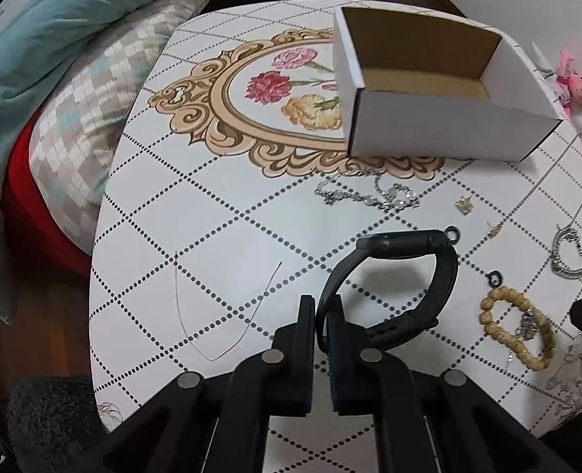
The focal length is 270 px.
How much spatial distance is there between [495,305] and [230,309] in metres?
0.190

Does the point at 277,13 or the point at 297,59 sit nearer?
the point at 297,59

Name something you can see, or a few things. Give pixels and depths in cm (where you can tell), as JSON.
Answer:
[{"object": "black watch", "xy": [397, 267], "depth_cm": 17.1}, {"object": "open white cardboard box", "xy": [440, 85], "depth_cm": 21.3}, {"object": "beaded bracelet", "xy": [515, 325]}, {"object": "table", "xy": [208, 214], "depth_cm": 19.5}, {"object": "thin wire", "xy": [213, 359]}, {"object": "silver necklace", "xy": [369, 192]}]

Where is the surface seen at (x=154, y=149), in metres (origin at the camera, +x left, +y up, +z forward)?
(0.128, 0.079, 0.220)

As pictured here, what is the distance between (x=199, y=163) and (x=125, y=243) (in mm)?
91

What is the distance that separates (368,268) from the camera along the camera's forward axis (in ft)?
0.566

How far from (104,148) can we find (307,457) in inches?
13.94

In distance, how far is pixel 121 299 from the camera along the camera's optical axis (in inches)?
7.15

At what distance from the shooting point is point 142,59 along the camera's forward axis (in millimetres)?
279

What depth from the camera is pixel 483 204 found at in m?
0.177

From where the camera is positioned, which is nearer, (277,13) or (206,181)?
(206,181)

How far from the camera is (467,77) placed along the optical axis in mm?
217

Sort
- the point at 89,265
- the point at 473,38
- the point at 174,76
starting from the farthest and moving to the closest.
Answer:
the point at 89,265, the point at 174,76, the point at 473,38

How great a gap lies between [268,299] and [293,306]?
1.7 cm

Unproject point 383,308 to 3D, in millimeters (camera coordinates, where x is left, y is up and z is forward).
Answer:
(-59, -47, 164)

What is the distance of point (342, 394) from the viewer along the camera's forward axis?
7.0cm

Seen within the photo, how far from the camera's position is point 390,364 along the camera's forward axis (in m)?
0.076

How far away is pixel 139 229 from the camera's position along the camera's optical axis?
0.648 ft
